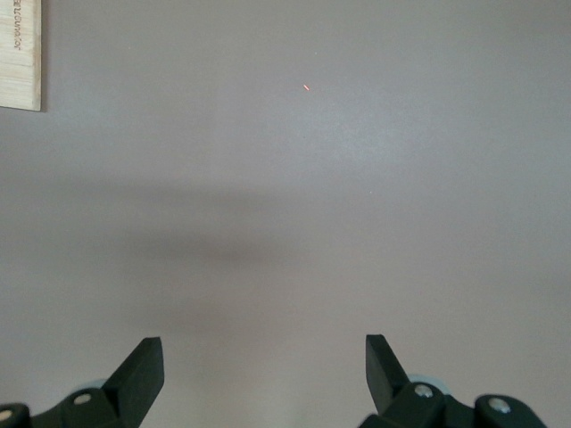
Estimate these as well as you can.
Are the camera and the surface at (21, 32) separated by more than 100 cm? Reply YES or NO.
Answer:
NO.
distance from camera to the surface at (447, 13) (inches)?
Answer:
It's 20.2 in away.
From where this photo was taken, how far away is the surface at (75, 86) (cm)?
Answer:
Around 53.6 cm.
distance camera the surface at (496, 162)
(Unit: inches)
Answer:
It's roughly 21.6 in from the lens.
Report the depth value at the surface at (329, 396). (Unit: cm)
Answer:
I'd estimate 62.0 cm.
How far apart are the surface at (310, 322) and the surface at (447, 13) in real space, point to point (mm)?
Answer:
Straight line: 535 mm.
